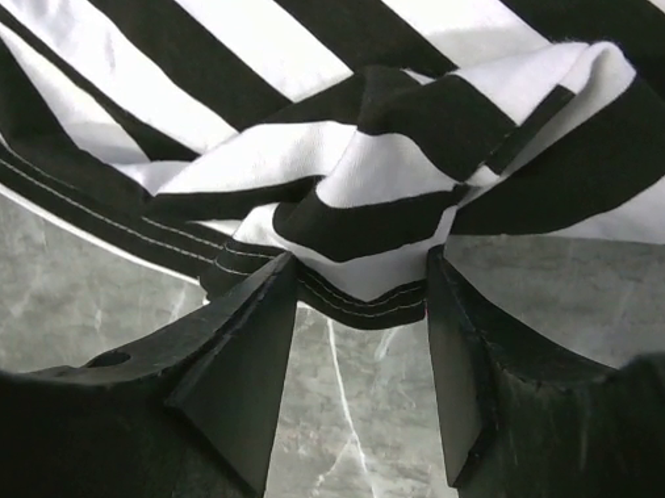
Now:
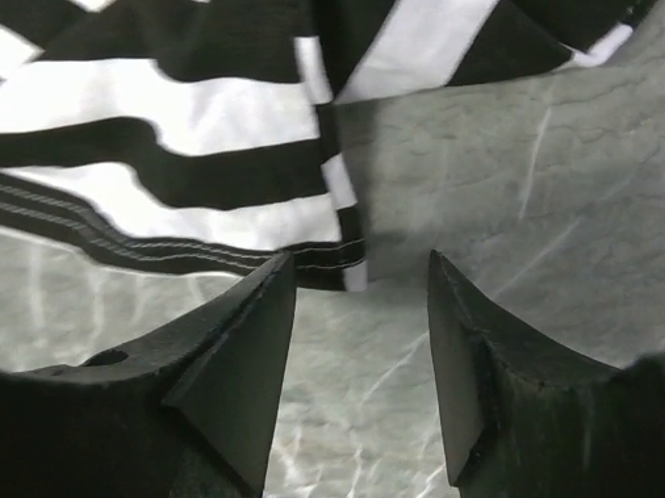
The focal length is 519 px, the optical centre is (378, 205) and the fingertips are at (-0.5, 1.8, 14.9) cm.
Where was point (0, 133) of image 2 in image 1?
[208, 192]
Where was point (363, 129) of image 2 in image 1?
[548, 257]
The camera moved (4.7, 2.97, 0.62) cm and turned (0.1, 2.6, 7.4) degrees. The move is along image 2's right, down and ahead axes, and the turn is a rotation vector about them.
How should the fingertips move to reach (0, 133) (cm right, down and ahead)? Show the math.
Same point in image 1: (208, 192)
Lens distortion: small
Without the rotation = (208, 192) rotated by (-0.1, -2.6, -7.4) degrees = (181, 217)
Disparity in x = 181 - 0 = 181 px
Pixels from centre = 181 - 378 = -197 px
Depth = (focal length · move right - pixels from centre · move ahead) / disparity = (519 · 4.7 - (-197) · 0.62) / 181 = (2439.3 - (-122.14)) / 181 = 2561.44 / 181 = 14.2 cm
Right of the camera = (x - centre x) · depth / focal length = (0 - 378) · 14.2 / 519 = -10.3 cm
Down from the camera = (y - centre y) · depth / focal length = (133 - 205) · 14.2 / 519 = -2.0 cm
From the fingertips = (right, down, depth) - fingertips = (-10.3, -2.0, 14.2) - (-0.5, 1.8, 14.9) = (-9.8, -3.8, -0.7) cm
If I closed now, would that point be between the fingertips? no
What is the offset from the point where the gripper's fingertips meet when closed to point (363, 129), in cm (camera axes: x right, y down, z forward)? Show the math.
Same point in image 1: (548, 257)
Lens distortion: small
Without the rotation = (548, 257) rotated by (-0.1, -2.6, -7.4) degrees = (528, 237)
Disparity in x = 528 - 363 = 165 px
Pixels from centre = 528 - 378 = 150 px
Depth = (focal length · move right - pixels from centre · move ahead) / disparity = (519 · 4.7 - 150 · 0.62) / 165 = (2439.3 - 93) / 165 = 2346.3 / 165 = 14.2 cm
Right of the camera = (x - centre x) · depth / focal length = (363 - 378) · 14.2 / 519 = -0.4 cm
Down from the camera = (y - centre y) · depth / focal length = (129 - 205) · 14.2 / 519 = -2.1 cm
From the fingertips = (right, down, depth) - fingertips = (-0.4, -2.1, 14.2) - (-0.5, 1.8, 14.9) = (0.1, -3.9, -0.7) cm
If I closed now, would that point be between the fingertips? no
